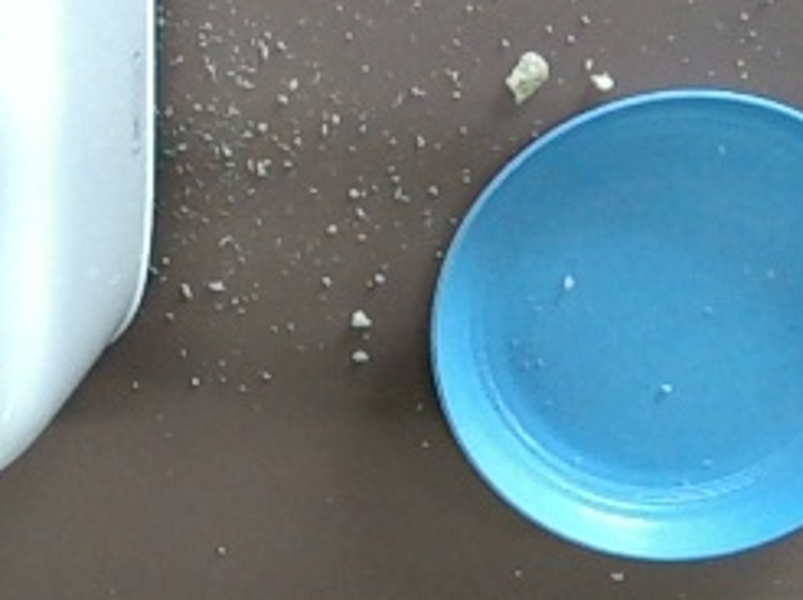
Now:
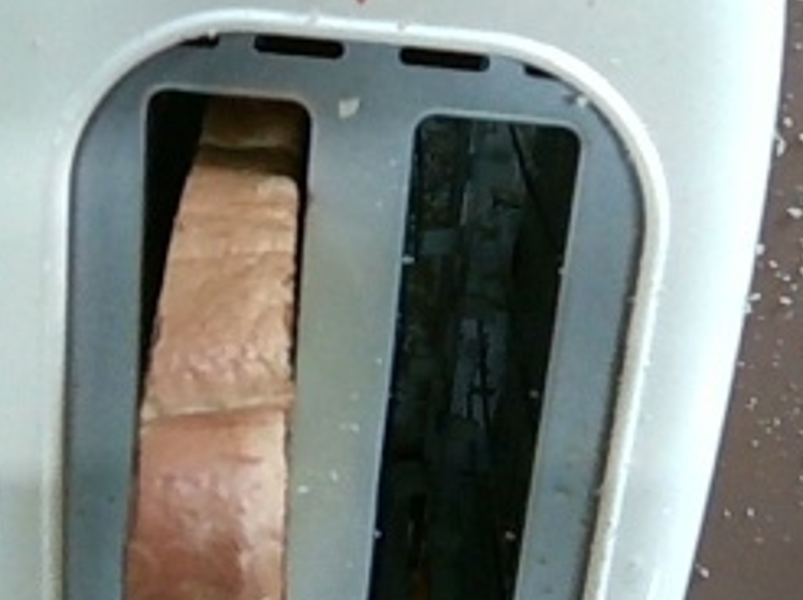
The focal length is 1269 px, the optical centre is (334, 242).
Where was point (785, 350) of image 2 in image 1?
[294, 201]
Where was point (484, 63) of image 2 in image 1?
out of view
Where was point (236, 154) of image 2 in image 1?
out of view
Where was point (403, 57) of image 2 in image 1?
out of view
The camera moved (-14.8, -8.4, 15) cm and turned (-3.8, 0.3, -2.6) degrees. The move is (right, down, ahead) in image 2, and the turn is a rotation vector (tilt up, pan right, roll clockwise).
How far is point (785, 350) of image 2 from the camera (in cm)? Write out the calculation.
In image 1: (294, 201)
Lens distortion: small
Corrected for the turn = (294, 201) rotated by (3.8, -0.3, 2.6) degrees = (291, 115)
Disparity in x = 291 - 785 = -494 px
Pixels from centre = 291 - 334 = -43 px
Depth = (focal length * move right - pixels from centre * move ahead) / disparity = (1269 * (-14.8) - (-43) * 15) / (-494) = (-18781.2 - (-645)) / (-494) = -18136.2 / (-494) = 36.7 cm
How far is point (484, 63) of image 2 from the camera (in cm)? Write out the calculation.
In image 1: out of view, so can't triangulate
Depth by eye ~ 19.0 cm
